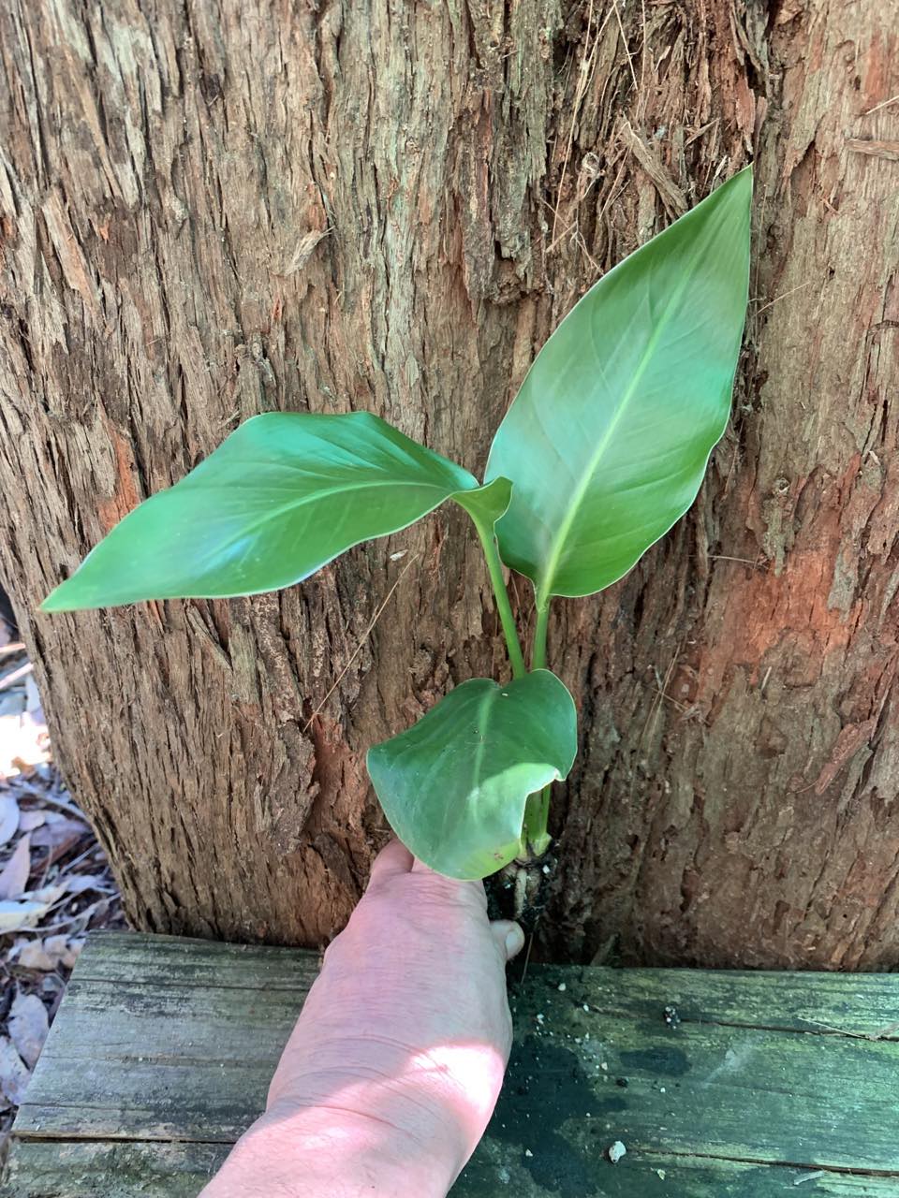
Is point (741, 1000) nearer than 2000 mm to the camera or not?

yes

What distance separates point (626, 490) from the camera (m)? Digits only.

0.502

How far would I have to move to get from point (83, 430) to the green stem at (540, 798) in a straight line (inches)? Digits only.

12.5

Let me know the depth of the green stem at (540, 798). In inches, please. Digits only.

23.0

